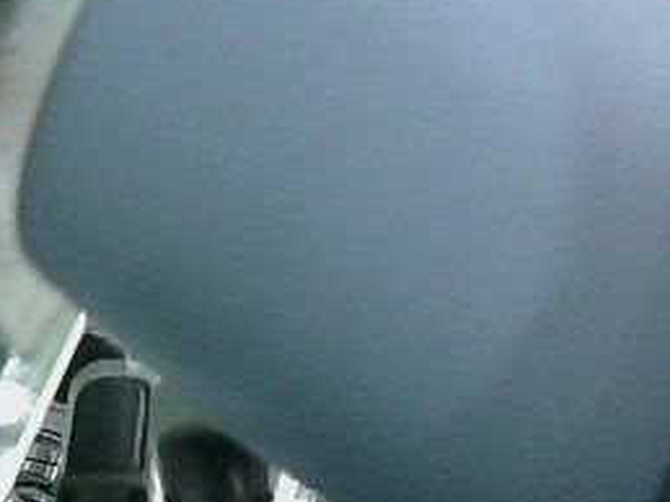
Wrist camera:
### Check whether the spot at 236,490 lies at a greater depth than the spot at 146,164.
yep

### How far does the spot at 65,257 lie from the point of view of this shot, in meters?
0.140

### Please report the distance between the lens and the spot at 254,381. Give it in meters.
0.134

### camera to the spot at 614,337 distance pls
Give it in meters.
0.120

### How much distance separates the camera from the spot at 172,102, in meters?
0.131

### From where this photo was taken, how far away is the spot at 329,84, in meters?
0.128

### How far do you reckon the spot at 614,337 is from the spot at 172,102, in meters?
0.052

